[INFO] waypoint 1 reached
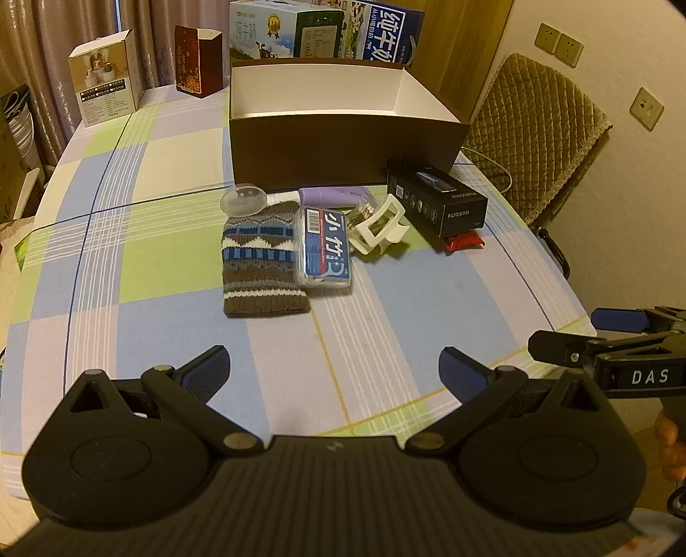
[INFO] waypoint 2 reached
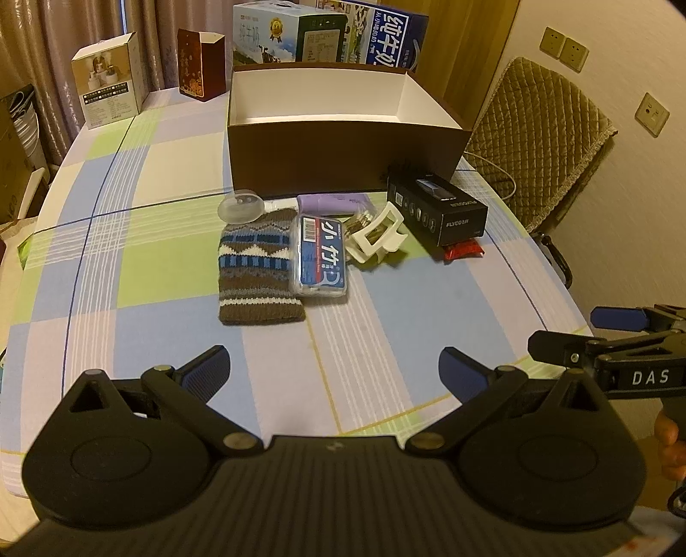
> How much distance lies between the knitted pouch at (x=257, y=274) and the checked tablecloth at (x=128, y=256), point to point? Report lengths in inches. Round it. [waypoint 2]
approx 7 inches
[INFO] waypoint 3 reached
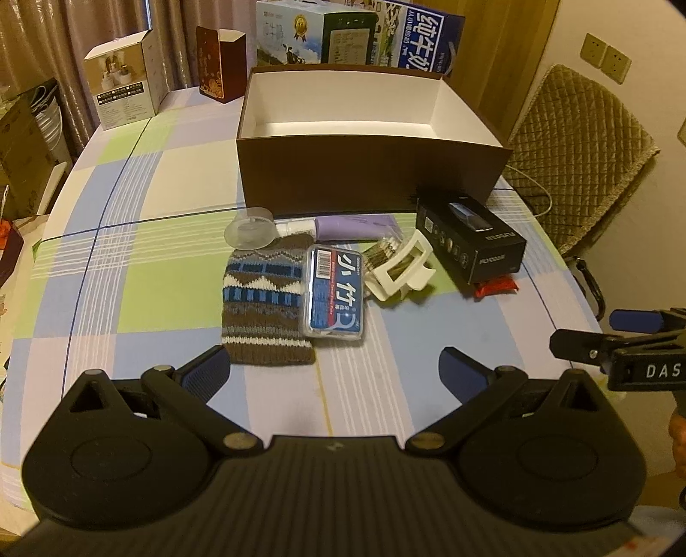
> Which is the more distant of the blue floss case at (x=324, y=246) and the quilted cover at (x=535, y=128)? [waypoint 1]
That would be the quilted cover.
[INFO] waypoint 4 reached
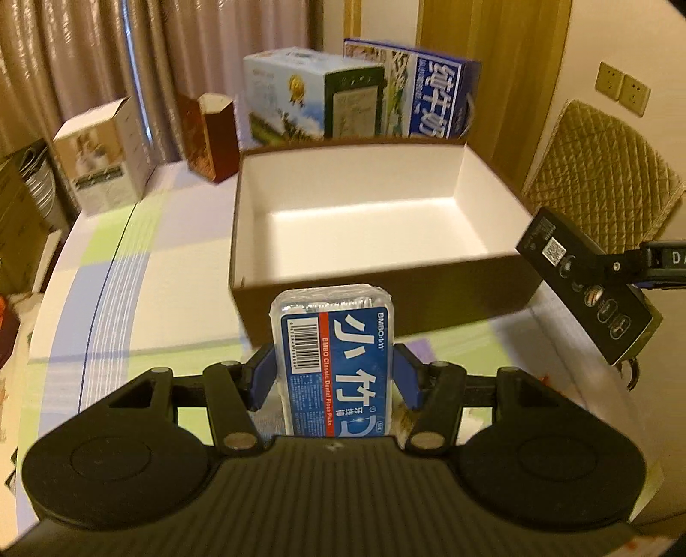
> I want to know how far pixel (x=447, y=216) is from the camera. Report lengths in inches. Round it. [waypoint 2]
Around 14 inches.
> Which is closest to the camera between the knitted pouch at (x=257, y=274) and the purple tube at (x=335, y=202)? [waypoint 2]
The knitted pouch, I think.
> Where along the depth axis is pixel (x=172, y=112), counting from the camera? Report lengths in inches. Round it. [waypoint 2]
It's about 22 inches away.
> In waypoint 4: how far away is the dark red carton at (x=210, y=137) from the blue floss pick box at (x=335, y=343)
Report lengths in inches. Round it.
I'd say 19 inches.
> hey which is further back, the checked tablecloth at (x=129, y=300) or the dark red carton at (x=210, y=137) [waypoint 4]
Looks like the dark red carton.
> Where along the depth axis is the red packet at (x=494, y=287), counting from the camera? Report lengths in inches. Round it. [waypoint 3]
It's about 13 inches away.
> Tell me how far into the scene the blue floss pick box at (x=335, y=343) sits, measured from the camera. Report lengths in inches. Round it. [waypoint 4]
Looks like 5 inches.
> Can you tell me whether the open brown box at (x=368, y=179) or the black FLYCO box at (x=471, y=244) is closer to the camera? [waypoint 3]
the black FLYCO box
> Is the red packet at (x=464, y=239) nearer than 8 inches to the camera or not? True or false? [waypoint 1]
false
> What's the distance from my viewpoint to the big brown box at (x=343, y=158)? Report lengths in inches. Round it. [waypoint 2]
16 inches from the camera.
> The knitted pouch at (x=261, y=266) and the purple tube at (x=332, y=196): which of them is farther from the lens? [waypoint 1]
The purple tube is the more distant one.
